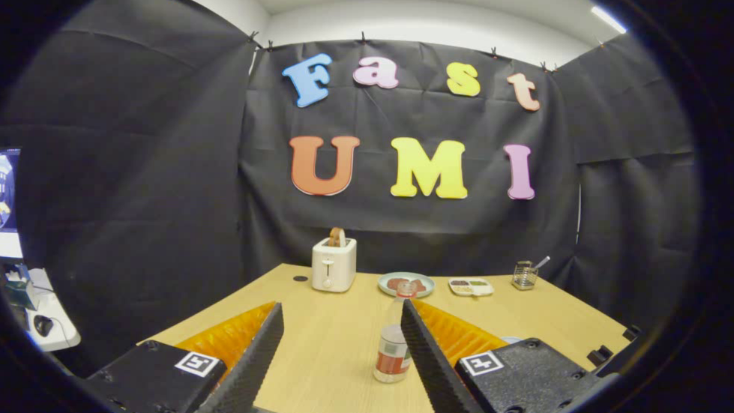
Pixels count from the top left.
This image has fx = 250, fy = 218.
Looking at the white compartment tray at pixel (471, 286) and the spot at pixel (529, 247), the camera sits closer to the white compartment tray at pixel (471, 286).
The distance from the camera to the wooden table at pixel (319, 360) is 0.379m.
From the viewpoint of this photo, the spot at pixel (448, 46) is 1.126m away.
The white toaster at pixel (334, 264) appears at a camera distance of 0.738m.
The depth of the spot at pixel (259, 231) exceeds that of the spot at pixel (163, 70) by 0.475m.
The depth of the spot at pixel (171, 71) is 0.594m.
